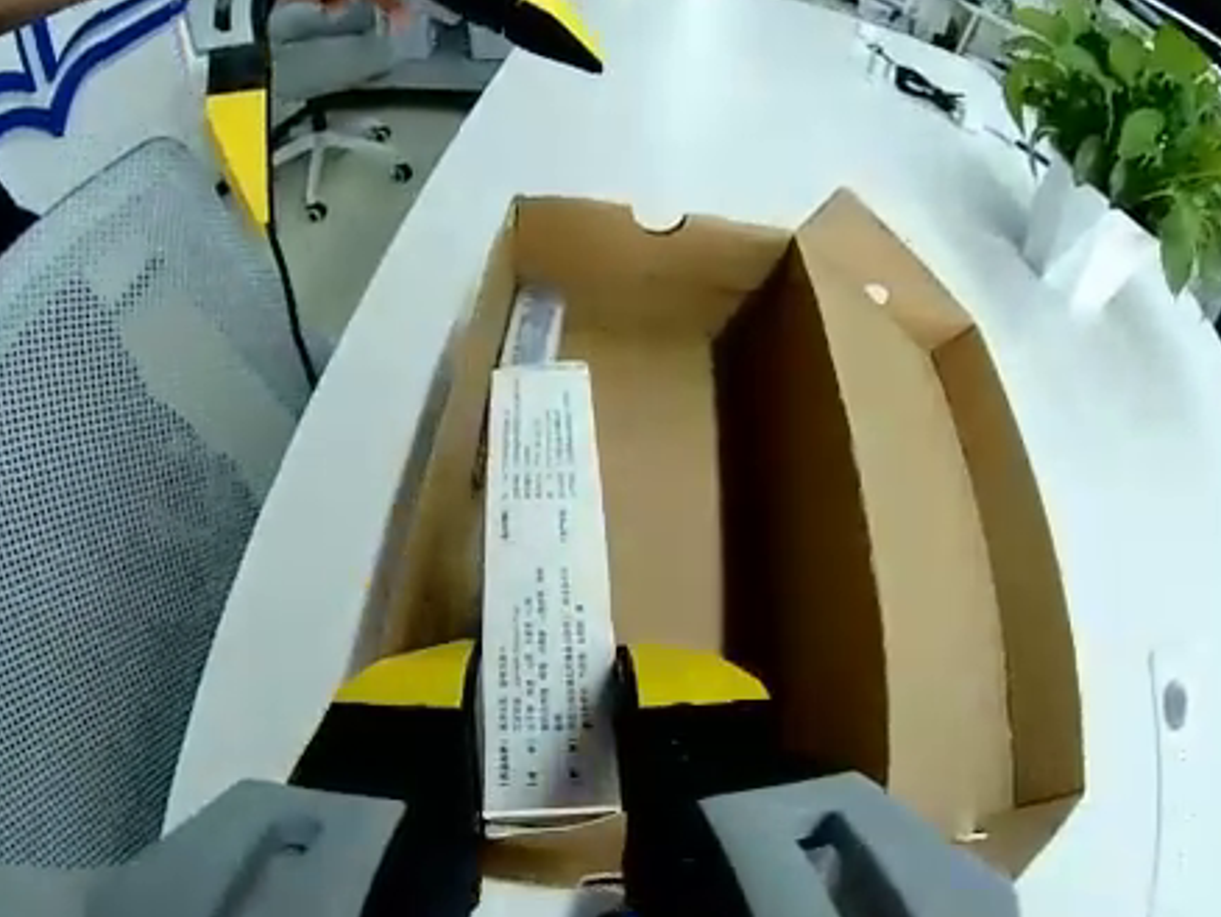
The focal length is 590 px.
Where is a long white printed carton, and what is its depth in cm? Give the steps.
Pixel: (544, 567)
Edge pixels: (484, 600), (609, 597)
Span in the image = √((609 − 484)² + (600 − 597)²) = 125 px
Actual span ≈ 2.7 cm
Depth = focal length × actual span / span in the image = 590 × 2.7 / 125 = 12.7 cm
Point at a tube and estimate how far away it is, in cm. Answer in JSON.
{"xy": [528, 330], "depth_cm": 31.4}
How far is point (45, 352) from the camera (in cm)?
19.6
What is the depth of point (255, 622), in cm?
23.4
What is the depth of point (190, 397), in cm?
28.8
